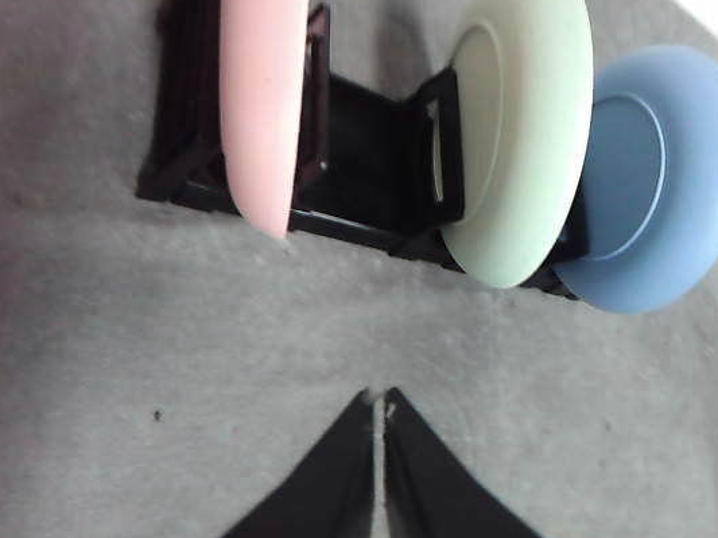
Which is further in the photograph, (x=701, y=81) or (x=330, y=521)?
(x=701, y=81)

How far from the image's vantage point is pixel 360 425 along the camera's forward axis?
0.344 feet

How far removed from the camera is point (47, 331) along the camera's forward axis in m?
0.291

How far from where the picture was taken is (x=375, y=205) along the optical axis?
16.73 inches

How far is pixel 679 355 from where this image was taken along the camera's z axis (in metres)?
0.645

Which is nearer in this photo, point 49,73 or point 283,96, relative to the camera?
point 283,96

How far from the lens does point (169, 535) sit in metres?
0.302

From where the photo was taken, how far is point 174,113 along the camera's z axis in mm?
314

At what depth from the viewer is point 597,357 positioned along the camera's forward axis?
0.554m

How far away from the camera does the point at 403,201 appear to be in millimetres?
438

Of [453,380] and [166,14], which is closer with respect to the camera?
[166,14]

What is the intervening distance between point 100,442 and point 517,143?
0.813 feet

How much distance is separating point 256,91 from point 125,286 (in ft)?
0.480

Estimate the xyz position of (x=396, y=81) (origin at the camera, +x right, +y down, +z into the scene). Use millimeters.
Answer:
(30, -147, 478)

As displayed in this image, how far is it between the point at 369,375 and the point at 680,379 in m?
0.411

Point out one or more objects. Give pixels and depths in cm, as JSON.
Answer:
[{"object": "pink plate", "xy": [263, 73], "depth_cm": 21.6}]

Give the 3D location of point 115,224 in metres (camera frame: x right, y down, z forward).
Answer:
(-0.126, -0.023, 0.321)

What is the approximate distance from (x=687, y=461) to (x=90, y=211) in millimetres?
589
